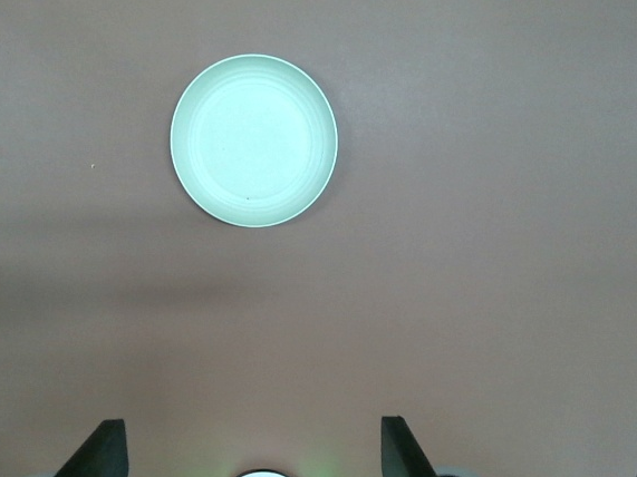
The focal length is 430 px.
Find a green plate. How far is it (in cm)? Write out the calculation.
Position in the image: (253, 140)
Opposite edges: (254, 55), (254, 227)
Apparent size = 227 - 55 = 172 px
Physical size ≈ 22.9 cm
Distance from the camera = focal length × physical size / apparent size = 430 × 22.9 / 172 = 57.2 cm
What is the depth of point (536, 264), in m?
0.657
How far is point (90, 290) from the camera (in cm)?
65.4
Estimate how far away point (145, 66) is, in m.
0.573
